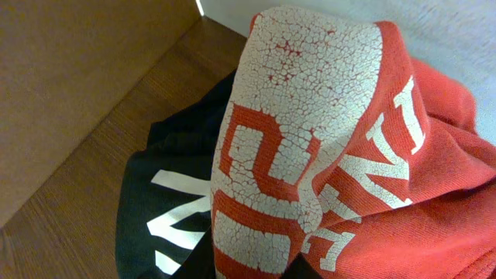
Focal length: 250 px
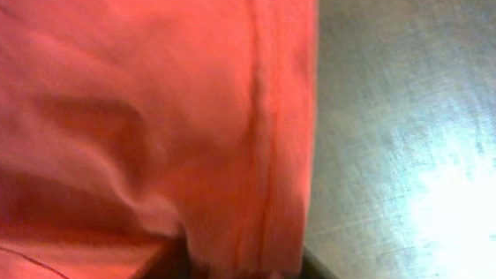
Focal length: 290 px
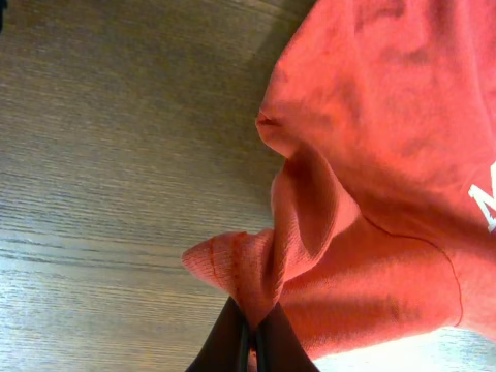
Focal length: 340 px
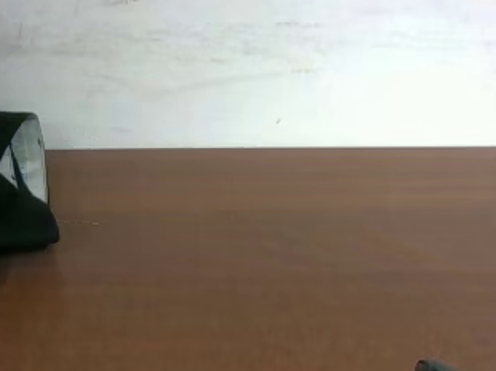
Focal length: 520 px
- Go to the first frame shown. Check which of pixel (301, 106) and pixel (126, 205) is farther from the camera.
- pixel (126, 205)
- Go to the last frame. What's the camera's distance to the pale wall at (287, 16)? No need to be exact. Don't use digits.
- twenty-three inches
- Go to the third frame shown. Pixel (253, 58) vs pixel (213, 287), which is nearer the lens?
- pixel (253, 58)
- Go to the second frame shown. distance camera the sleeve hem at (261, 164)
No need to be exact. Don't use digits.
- three inches
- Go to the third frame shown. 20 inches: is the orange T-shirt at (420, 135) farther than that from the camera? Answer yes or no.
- no
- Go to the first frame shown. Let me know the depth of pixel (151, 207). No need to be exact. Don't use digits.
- nine inches
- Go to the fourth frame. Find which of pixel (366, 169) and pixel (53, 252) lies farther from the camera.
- pixel (366, 169)
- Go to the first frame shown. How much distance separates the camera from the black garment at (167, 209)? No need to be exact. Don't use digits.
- eight inches
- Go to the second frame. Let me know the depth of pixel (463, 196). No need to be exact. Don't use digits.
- four inches
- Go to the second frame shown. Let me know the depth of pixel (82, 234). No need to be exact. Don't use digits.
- four inches
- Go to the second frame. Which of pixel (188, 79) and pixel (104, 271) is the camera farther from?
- pixel (104, 271)
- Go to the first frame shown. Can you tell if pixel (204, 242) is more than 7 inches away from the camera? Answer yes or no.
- no
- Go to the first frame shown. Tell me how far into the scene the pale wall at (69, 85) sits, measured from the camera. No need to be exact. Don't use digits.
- twelve inches
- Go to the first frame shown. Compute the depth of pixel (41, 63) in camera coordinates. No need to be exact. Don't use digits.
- ten inches
